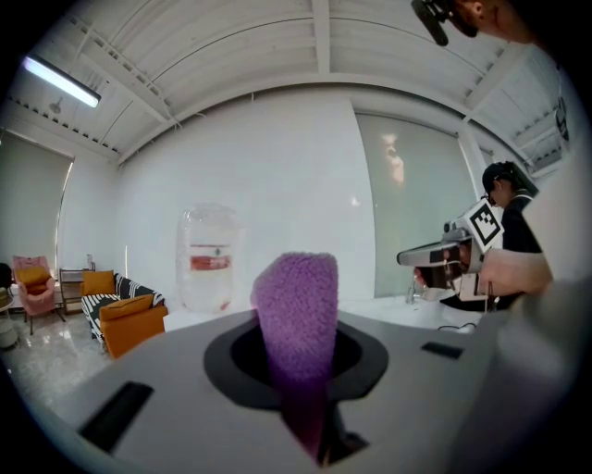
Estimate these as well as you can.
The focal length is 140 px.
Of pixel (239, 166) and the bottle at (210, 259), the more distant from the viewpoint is pixel (239, 166).
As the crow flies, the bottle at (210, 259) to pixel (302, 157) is 0.932m.
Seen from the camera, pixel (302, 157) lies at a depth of 0.985m.
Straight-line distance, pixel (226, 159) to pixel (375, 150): 1.334m.
